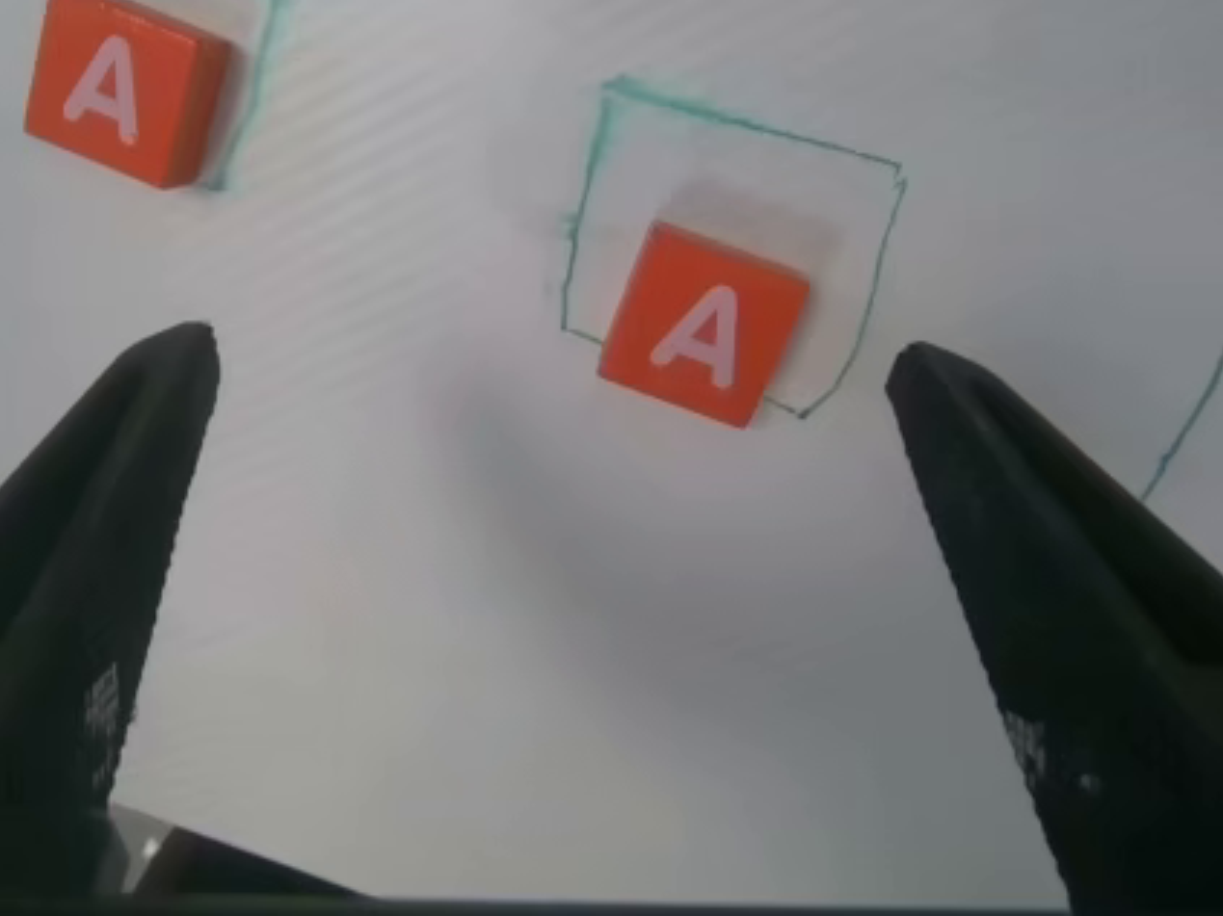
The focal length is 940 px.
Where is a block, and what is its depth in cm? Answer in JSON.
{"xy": [128, 65], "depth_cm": 17.2}
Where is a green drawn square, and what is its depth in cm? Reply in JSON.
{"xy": [631, 93], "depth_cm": 17.3}
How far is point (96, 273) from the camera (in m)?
0.202
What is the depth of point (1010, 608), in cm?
9.8
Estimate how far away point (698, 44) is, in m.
0.169
